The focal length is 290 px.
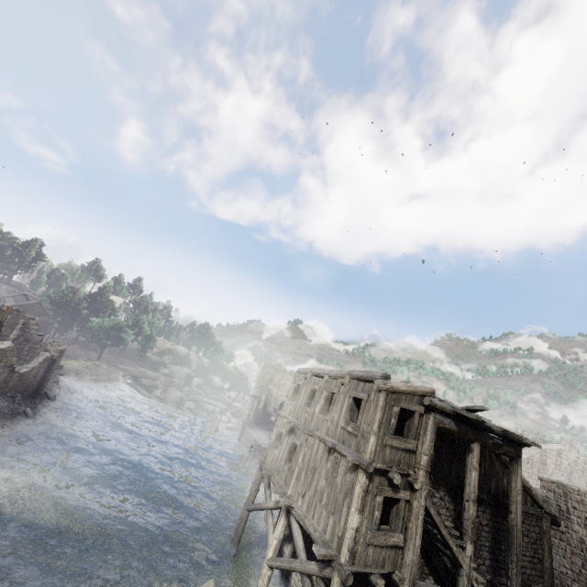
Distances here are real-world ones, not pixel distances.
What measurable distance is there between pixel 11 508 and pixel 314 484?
14.2m

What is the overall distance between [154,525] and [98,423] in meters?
18.3

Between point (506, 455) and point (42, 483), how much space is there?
23404 millimetres

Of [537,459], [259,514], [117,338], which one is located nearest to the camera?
[259,514]

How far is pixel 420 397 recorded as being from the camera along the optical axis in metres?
10.9

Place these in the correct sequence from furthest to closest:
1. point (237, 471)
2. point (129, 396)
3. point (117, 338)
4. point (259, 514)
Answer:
point (117, 338) > point (129, 396) > point (237, 471) > point (259, 514)

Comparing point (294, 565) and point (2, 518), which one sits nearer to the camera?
point (294, 565)

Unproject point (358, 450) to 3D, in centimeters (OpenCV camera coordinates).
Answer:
(224, 546, 1018)

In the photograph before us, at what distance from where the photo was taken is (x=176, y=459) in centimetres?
2800

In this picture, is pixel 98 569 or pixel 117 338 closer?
pixel 98 569

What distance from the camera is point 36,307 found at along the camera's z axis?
52719 mm

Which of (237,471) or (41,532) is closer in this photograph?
(41,532)

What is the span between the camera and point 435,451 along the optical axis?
1276cm

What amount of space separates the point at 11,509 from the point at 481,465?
71.6 ft

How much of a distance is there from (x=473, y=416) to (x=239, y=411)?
2271 inches

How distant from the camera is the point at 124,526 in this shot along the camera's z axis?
15.4m

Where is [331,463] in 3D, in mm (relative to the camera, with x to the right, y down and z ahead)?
(1449, 6476, 11172)

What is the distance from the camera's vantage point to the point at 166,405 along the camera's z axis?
52.6m

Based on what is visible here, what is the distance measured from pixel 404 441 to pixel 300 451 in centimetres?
550

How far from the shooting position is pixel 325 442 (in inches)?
474

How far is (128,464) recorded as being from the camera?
2327 centimetres

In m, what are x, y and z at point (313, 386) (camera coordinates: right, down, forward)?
(1.04, 4.93, 15.55)

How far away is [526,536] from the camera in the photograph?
1353 cm
